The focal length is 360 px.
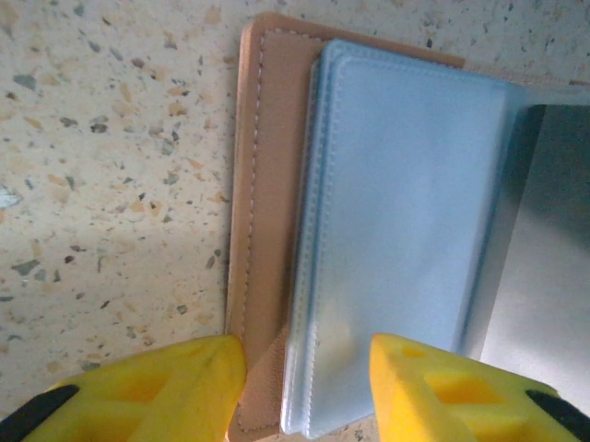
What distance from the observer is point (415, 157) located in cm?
8.5

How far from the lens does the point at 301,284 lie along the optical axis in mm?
81

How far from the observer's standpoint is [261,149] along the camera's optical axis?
0.252 ft

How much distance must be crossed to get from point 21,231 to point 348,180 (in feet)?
0.21

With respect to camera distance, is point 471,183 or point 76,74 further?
point 471,183

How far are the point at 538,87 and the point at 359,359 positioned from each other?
95 millimetres

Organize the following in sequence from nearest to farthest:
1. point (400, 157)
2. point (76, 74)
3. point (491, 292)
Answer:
point (76, 74) < point (400, 157) < point (491, 292)

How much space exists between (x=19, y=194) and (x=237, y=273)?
0.04 metres

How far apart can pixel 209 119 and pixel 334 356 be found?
6.4 centimetres

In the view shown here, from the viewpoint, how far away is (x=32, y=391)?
73mm

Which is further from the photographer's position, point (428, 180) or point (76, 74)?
point (428, 180)

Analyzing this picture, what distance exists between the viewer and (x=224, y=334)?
3.42 inches

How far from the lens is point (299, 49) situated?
0.243 ft

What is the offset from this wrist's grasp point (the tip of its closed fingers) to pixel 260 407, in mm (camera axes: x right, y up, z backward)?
(-11, -17, -4)

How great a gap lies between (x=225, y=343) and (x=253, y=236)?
0.085 ft

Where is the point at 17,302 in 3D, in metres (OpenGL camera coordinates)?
(-0.053, -0.016, -0.068)

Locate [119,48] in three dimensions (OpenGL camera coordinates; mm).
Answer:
(-32, 31, -64)

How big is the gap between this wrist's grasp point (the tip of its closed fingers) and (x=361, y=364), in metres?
0.02

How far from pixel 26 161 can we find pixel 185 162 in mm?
27

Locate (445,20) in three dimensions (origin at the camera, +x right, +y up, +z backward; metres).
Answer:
(0.039, 0.052, -0.092)

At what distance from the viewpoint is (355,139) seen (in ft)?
0.25

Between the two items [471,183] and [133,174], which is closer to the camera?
[133,174]

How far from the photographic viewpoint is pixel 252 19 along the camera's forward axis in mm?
72

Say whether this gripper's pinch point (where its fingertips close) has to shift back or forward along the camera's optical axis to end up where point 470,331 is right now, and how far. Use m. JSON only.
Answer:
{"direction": "forward", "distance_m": 0.021}

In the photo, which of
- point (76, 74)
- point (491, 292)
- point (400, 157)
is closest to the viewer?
point (76, 74)

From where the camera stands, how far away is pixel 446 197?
0.09 meters

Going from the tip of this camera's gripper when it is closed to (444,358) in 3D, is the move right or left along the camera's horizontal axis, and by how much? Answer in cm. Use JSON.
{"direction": "right", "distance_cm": 3.0}
